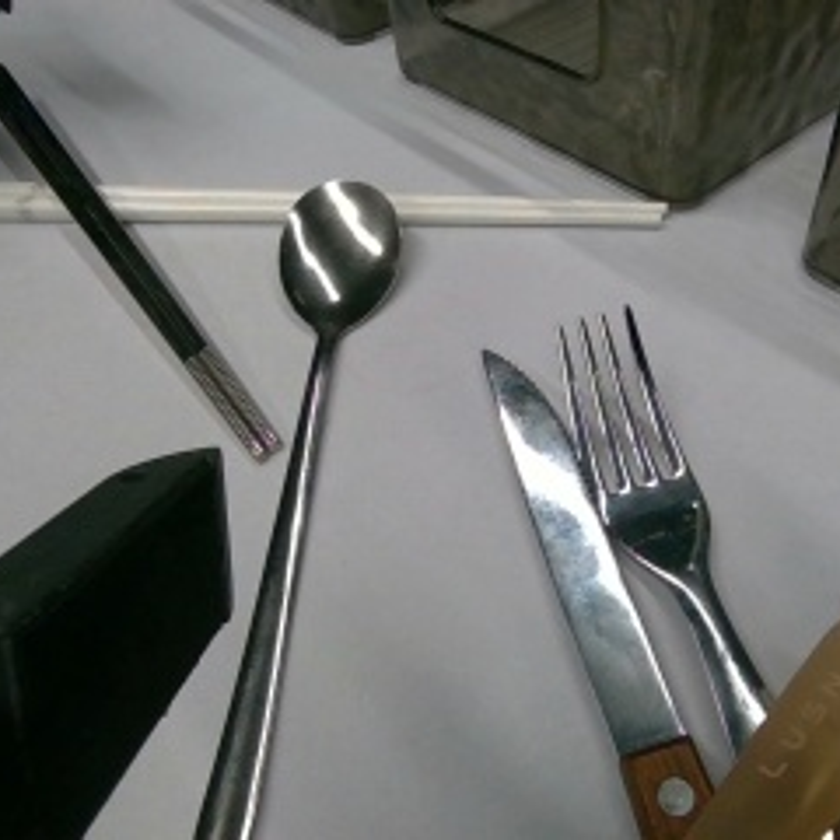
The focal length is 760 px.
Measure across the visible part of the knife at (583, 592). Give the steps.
Actual size ≈ 1.3 cm
Opposite edges: (560, 601), (620, 580)
Apparent size = √((620 − 560)² + (601 − 580)²) = 64 px
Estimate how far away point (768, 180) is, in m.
0.24
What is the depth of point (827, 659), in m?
0.12
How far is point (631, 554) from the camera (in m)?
0.16
